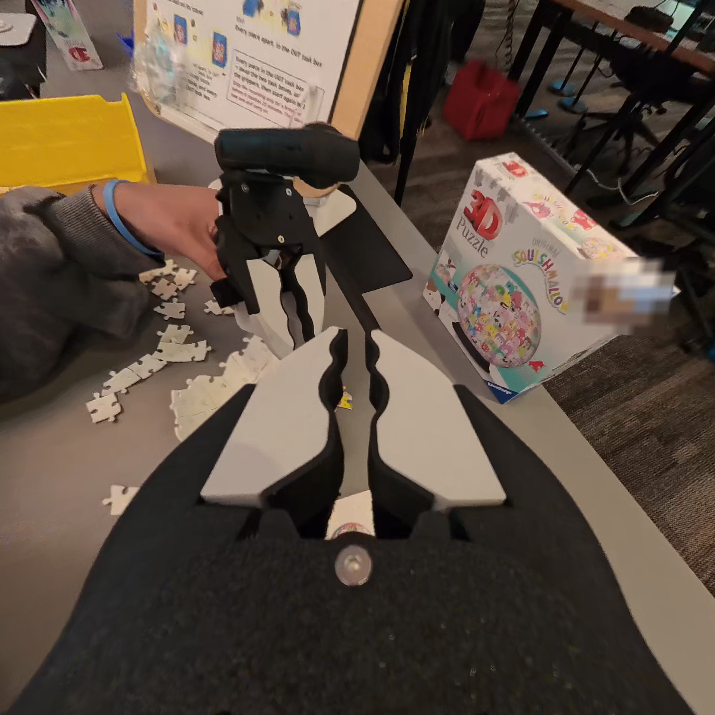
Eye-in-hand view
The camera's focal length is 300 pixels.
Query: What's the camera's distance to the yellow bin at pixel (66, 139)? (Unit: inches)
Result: Approx. 18.2 inches
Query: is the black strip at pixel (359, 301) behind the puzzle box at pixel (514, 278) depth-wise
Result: Yes
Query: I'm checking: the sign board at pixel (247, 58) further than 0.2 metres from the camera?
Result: Yes
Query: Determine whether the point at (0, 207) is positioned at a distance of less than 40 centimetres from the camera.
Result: Yes
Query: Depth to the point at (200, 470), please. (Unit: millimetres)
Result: Approx. 68 millimetres
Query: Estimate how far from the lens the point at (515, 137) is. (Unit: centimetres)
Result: Approx. 216.3 centimetres
